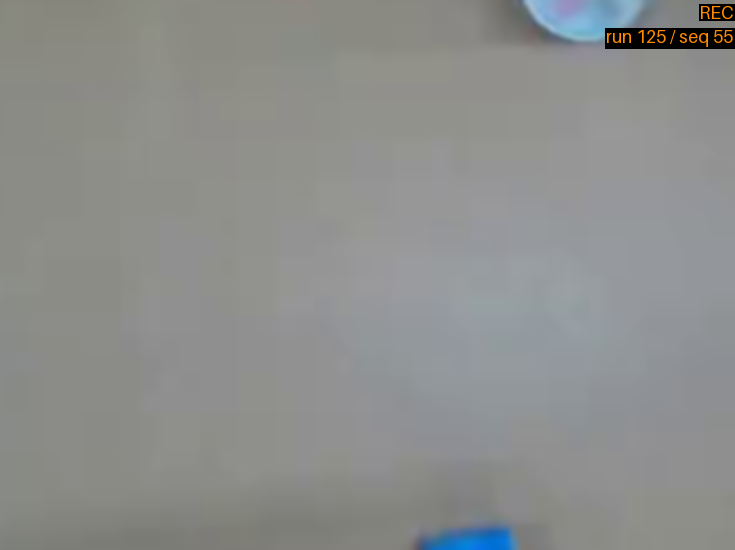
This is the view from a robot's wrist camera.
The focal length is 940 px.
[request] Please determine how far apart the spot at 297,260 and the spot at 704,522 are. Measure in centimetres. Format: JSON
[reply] {"estimate_cm": 30.6}
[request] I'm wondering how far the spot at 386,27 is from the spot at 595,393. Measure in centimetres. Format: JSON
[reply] {"estimate_cm": 26.5}
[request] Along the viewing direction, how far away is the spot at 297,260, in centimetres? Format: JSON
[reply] {"estimate_cm": 59.3}
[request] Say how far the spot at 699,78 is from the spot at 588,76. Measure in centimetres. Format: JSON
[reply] {"estimate_cm": 7.3}
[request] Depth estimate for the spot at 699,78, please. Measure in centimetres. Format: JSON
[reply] {"estimate_cm": 60.2}
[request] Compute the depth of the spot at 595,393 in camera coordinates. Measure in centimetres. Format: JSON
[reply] {"estimate_cm": 57.9}
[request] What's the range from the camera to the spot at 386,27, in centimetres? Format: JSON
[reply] {"estimate_cm": 61.0}
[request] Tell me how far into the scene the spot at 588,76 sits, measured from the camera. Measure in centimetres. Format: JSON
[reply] {"estimate_cm": 60.4}
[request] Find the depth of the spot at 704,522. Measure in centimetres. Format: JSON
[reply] {"estimate_cm": 56.7}
